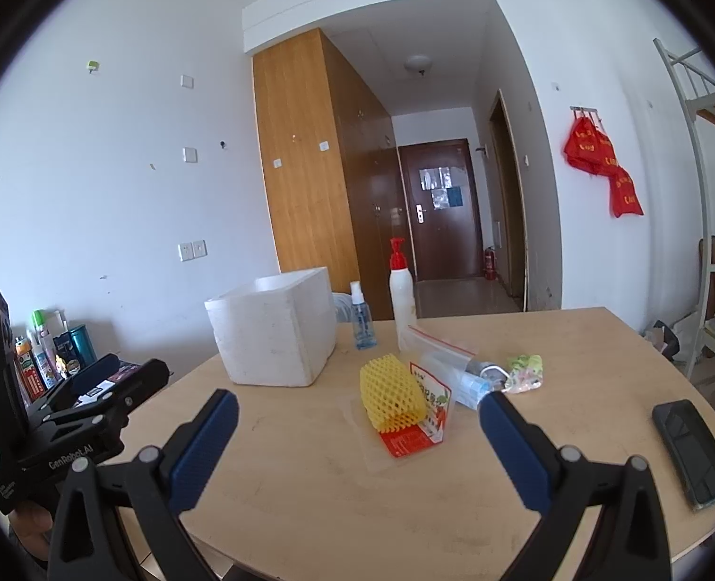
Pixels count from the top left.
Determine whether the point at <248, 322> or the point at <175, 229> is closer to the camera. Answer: The point at <248, 322>.
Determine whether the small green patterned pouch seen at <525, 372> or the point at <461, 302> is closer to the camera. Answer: The small green patterned pouch seen at <525, 372>.
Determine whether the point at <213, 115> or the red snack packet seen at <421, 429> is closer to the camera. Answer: The red snack packet seen at <421, 429>.
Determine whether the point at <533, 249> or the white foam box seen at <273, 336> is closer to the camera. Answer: The white foam box seen at <273, 336>.
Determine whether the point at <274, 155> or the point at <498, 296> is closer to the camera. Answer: The point at <274, 155>.
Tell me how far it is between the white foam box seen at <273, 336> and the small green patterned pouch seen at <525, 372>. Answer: 1.2 ft.
